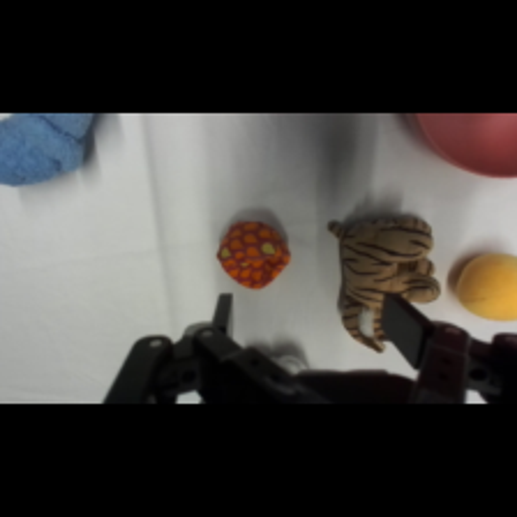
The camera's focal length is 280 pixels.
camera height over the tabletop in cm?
It's 30.2 cm up.
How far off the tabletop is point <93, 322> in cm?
Its height is 0.0 cm.
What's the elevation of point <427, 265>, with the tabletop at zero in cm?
It's 2.0 cm up.
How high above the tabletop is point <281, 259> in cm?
It's 3.0 cm up.
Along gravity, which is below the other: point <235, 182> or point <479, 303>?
Point <235, 182> is lower.
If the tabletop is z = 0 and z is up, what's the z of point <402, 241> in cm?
Its height is 6.9 cm.
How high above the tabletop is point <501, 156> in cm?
It's 2.9 cm up.
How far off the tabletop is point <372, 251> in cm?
It's 5.5 cm up.
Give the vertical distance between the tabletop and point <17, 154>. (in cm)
Its height is 5.0 cm.
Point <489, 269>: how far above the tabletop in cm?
Its height is 3.4 cm.
